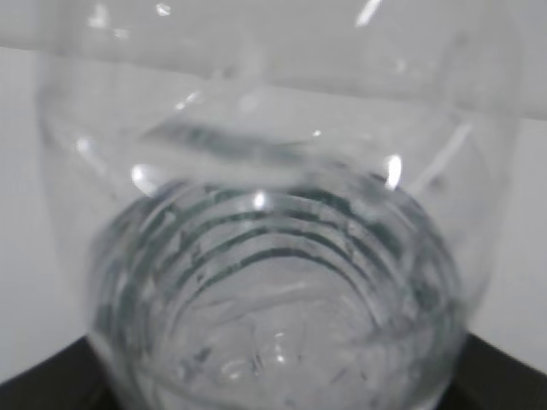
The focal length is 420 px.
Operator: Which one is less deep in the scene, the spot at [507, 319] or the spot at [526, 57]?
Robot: spot at [507, 319]
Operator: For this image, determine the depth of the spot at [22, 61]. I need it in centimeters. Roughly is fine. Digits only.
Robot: 45
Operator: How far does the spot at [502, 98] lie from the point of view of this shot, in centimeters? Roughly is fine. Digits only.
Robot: 40
